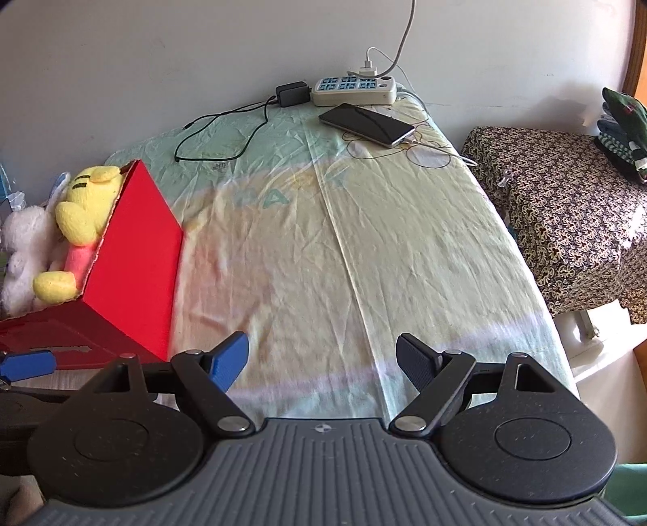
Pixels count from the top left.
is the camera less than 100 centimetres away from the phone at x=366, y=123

yes

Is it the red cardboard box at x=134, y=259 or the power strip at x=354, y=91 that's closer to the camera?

the red cardboard box

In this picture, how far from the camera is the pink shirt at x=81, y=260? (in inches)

7.6 inches

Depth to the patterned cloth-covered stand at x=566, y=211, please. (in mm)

470 millimetres

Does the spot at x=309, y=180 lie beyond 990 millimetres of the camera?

no

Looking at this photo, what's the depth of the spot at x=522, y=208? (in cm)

50.4 centimetres

